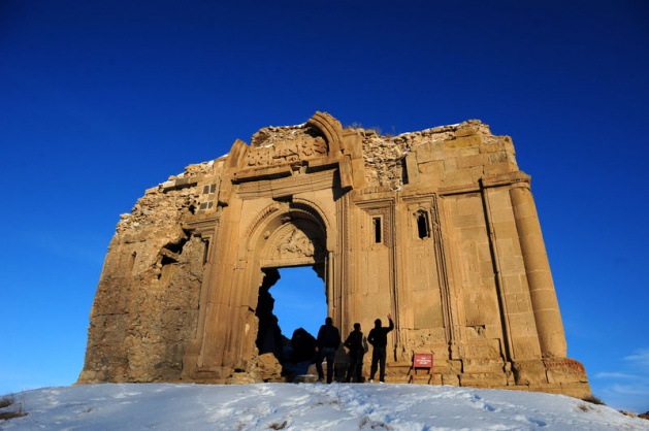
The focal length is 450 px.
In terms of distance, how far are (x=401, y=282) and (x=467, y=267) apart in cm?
150

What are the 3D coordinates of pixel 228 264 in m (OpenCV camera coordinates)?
(-2.53, 1.29, 11.82)

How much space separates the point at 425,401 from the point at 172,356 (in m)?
7.78

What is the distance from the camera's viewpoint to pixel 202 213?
1282 cm

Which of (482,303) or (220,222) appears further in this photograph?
(220,222)

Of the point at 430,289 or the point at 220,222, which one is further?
the point at 220,222

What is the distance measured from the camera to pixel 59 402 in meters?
6.05

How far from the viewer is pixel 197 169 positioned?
13820 millimetres

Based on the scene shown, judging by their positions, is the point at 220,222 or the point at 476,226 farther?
the point at 220,222

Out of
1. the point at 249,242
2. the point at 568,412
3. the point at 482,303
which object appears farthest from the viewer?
the point at 249,242

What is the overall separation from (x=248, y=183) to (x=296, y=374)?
5.50m

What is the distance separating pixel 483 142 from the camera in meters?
11.1

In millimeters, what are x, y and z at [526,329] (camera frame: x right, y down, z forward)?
(4022, 2268, 8922)

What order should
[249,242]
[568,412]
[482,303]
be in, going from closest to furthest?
[568,412], [482,303], [249,242]

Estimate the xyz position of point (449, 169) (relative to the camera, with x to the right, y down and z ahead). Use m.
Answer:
(3.06, -1.12, 10.98)

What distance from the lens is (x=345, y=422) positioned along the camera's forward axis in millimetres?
4660

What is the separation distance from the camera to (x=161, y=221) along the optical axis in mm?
13266

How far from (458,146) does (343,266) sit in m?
4.13

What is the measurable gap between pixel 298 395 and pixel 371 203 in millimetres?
6002

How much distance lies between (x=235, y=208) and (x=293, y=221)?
1659 millimetres

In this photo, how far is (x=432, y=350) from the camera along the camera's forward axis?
30.5ft

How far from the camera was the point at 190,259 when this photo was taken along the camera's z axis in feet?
40.6

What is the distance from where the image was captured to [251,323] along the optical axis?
11758 mm
